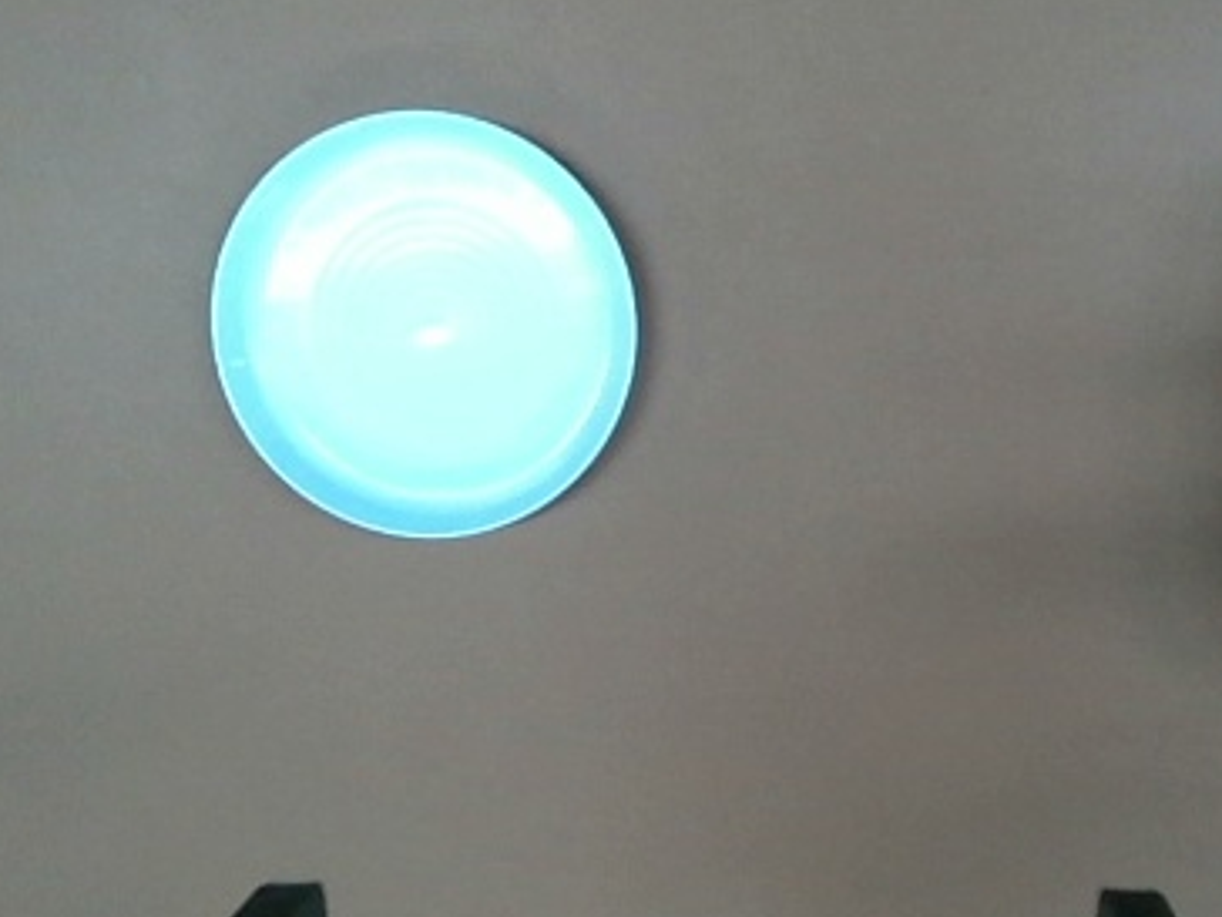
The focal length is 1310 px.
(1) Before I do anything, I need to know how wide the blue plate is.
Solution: 18.5 cm
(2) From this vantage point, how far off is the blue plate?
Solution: 57.1 cm
